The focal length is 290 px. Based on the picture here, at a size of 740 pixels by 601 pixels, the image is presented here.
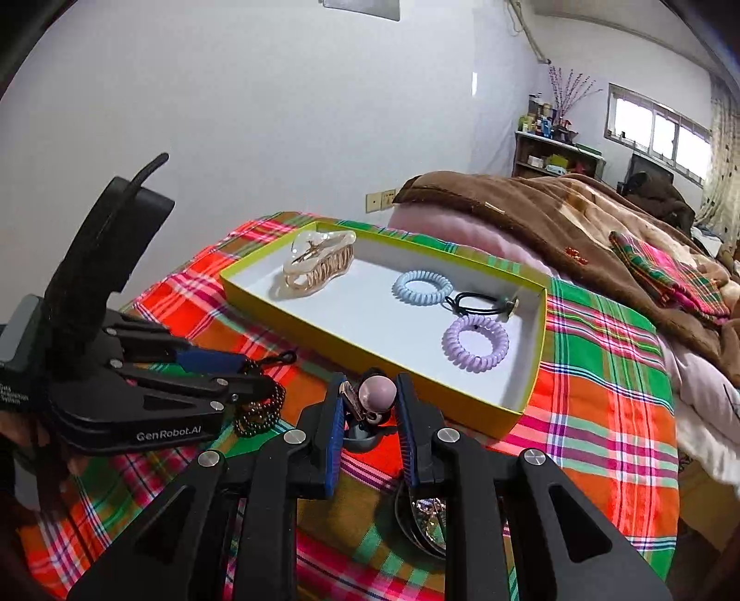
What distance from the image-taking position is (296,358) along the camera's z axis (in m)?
0.210

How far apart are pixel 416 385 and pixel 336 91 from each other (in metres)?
1.108

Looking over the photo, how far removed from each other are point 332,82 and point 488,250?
0.900m

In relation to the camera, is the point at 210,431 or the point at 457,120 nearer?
the point at 210,431

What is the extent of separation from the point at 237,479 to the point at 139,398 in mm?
61

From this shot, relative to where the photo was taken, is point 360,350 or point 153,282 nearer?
point 360,350

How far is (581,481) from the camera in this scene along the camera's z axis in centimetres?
11.7

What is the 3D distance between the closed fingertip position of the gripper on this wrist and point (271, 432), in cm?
8.1

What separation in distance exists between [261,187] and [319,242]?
0.770 meters

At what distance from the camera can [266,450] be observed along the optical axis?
2.78 inches

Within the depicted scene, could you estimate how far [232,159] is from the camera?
2.505 feet

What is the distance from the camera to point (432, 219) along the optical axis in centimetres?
50.0

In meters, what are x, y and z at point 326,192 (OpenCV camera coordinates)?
(-0.166, -0.478, 1.070)

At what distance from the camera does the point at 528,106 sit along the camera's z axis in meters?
1.623

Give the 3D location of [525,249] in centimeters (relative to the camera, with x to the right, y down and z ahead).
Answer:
(26.2, -10.1, 41.2)

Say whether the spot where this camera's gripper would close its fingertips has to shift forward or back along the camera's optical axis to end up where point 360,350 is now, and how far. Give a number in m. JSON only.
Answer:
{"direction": "forward", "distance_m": 0.047}

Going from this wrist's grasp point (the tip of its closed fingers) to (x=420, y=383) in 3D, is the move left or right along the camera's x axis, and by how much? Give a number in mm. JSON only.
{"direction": "right", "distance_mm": 30}

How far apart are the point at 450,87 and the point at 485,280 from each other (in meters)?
1.480

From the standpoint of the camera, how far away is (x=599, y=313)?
243 mm

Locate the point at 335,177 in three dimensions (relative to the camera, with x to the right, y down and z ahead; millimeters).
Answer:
(-131, -536, 1056)

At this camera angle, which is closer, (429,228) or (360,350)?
(360,350)

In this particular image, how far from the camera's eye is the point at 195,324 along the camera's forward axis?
238 millimetres

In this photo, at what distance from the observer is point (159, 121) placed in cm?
52.8

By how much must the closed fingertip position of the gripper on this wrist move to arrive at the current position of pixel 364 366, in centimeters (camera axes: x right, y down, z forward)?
(-0.3, 0.0, 5.5)

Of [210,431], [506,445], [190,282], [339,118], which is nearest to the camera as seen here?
[210,431]

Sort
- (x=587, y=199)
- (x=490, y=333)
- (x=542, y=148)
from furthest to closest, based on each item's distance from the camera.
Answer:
1. (x=542, y=148)
2. (x=587, y=199)
3. (x=490, y=333)

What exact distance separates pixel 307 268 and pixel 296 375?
3.98 inches
